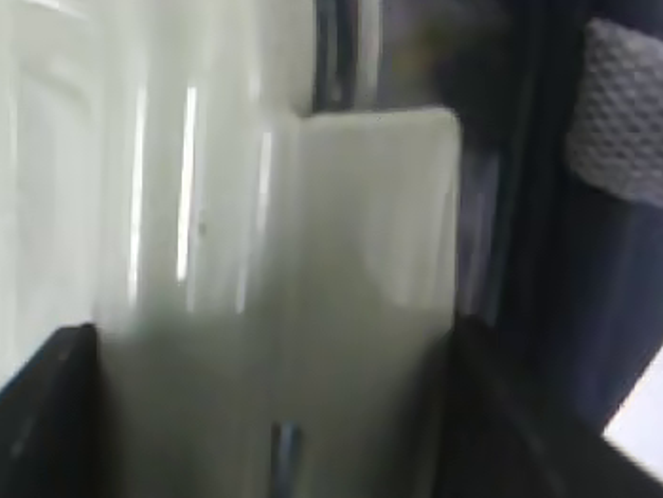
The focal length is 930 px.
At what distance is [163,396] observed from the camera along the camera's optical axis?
0.329 ft

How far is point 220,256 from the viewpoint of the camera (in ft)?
0.305

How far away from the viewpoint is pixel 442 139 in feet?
0.316

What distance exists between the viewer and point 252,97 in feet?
0.286

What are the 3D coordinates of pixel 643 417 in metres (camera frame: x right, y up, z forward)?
(0.099, -0.053, 0.309)

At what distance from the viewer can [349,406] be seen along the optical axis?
0.099m

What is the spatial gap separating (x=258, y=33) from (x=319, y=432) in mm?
42

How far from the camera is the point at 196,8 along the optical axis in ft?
0.293

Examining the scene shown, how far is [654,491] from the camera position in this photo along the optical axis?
8.3cm

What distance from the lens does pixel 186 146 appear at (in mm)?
92

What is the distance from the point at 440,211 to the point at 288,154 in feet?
0.064

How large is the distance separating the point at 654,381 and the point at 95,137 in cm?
24.4

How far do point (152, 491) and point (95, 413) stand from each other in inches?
0.47

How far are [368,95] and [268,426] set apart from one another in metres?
0.035

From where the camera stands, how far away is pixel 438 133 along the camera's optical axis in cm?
9.6

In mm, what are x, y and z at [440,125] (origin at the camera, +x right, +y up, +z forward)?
(11, 13, 96)

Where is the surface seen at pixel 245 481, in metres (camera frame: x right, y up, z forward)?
(-0.009, -0.024, 0.098)
